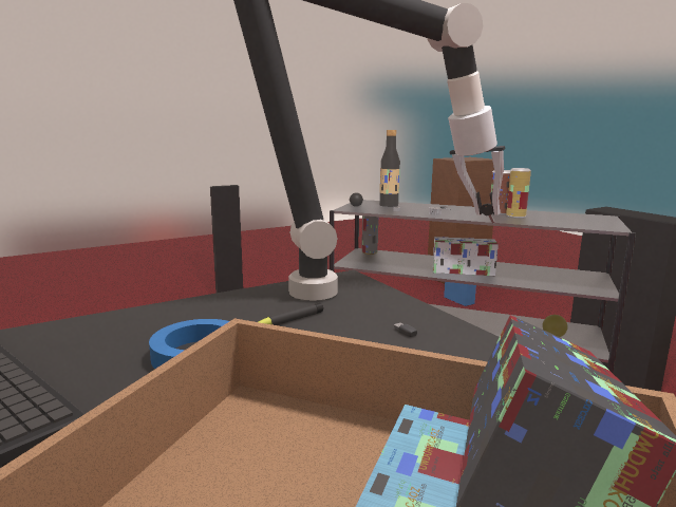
What distance is the marker at (294, 314) from the camera at?
A. 1364 mm
B. 715 mm
B
What distance is point (147, 466) from the camera at?
A. 243 mm
B. 412 mm
B
What distance is point (405, 416) from the camera at?
A. 249 mm
B. 370 mm
B
What distance is point (298, 350) from the camera at?
A. 3407 mm
B. 500 mm
C. 1797 mm
D. 948 mm
B
What distance is point (333, 295) from the camera at?
A. 2298 mm
B. 809 mm
C. 3873 mm
D. 1364 mm
B
What distance is point (275, 402) from the camera at?
A. 506 mm
B. 741 mm
C. 346 mm
A
